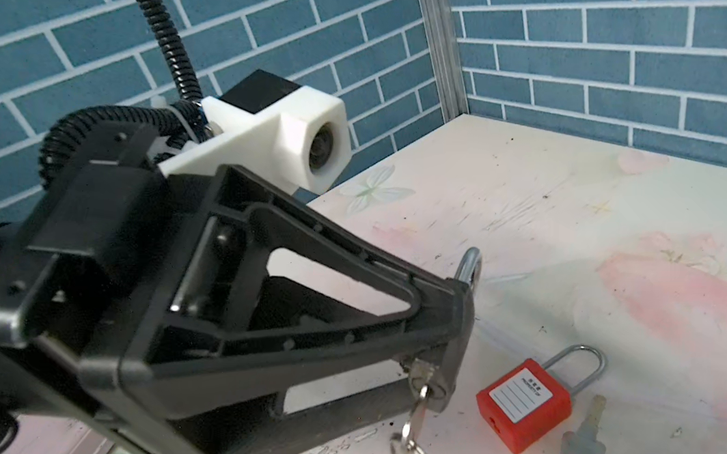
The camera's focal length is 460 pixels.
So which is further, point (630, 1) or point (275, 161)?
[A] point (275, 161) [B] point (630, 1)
[B] point (630, 1)
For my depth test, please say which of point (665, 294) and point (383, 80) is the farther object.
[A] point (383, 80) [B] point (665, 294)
[A] point (383, 80)
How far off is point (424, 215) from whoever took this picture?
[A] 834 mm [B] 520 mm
[B] 520 mm
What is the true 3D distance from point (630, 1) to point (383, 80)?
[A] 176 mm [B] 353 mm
[B] 353 mm
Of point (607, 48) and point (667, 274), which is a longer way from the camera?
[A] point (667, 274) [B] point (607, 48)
[B] point (607, 48)
